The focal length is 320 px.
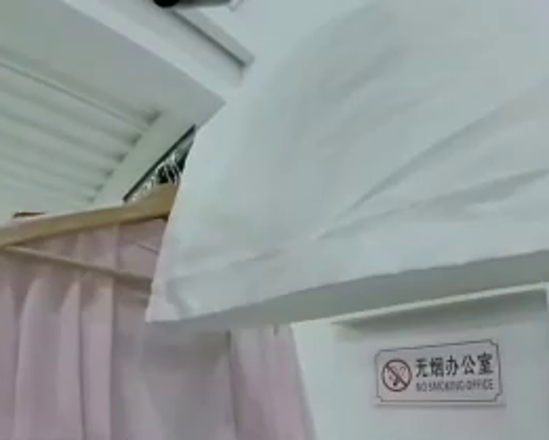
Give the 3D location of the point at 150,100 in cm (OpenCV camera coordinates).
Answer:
(-57.0, -55.7, 148.0)

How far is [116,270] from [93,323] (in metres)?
0.069

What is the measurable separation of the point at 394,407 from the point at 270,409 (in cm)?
26.6

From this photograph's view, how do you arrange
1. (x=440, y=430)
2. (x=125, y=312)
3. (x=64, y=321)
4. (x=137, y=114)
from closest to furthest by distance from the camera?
1. (x=64, y=321)
2. (x=125, y=312)
3. (x=440, y=430)
4. (x=137, y=114)

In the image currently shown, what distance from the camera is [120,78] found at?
1.373 m

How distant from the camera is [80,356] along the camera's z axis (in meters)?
0.309

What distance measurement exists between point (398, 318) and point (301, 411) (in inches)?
10.24

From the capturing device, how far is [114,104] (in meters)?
1.877

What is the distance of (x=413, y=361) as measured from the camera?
1.697ft

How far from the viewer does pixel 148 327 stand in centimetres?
38.4

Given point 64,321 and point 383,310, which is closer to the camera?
point 64,321

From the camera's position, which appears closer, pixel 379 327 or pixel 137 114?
pixel 379 327

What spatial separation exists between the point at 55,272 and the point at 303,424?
1.349ft

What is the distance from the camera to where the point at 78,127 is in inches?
79.33

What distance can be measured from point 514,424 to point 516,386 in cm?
6.4

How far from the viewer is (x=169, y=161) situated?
1.775ft

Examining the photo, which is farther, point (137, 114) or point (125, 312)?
point (137, 114)

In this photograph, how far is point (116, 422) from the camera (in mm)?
299

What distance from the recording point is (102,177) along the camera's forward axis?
248.6 centimetres

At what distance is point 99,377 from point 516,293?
0.601 meters

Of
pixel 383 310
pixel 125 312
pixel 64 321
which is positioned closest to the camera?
pixel 64 321

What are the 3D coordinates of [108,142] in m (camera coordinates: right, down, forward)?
(-1.115, -0.548, 2.149)

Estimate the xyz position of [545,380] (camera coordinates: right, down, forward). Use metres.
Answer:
(0.417, 0.230, 0.337)
